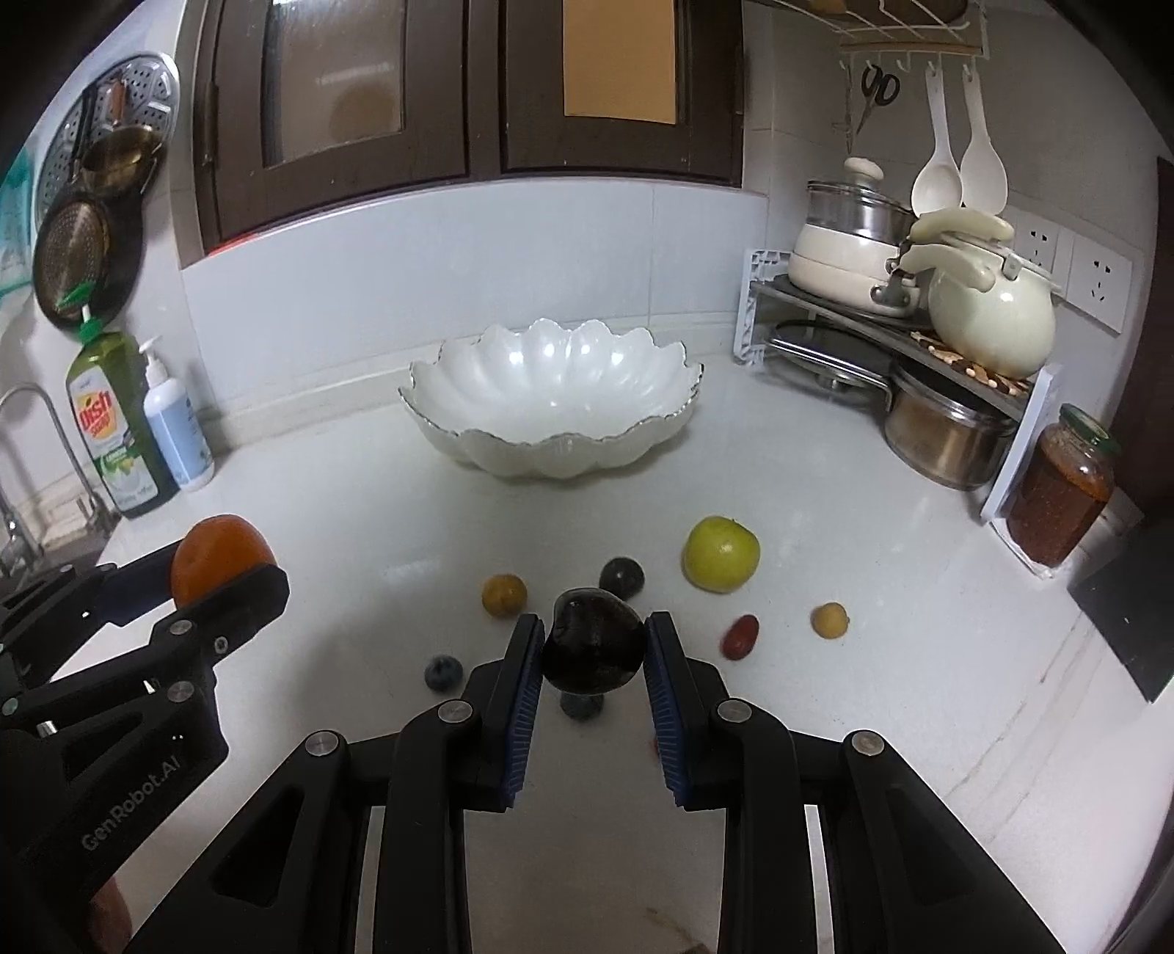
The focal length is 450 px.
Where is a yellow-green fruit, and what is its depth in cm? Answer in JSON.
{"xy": [719, 558], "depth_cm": 26.4}
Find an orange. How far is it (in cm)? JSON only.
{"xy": [226, 544], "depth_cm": 11.0}
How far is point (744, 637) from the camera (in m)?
0.243
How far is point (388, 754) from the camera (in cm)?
6.9
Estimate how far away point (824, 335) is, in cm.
58.1
